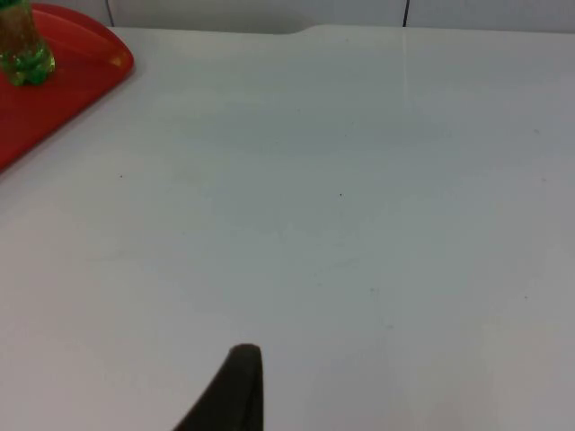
50 centimeters — is the spot at [375, 410] closer than that to the camera?
yep
distance camera the spot at [457, 366]
Answer in centimetres.
about 41 centimeters
How far from the camera would you say the spot at [566, 100] is, in centimetres?
about 62 centimeters
Estimate how far the spot at [566, 100] lies from the spot at [198, 374] in the physical scene. Answer in centimetres.
about 50 centimeters
Which has more distance from the camera: the spot at [423, 256] or the spot at [198, 374]?
the spot at [423, 256]
In terms of distance to the camera, which is greater: the spot at [131, 351] or the spot at [279, 232]?
the spot at [279, 232]
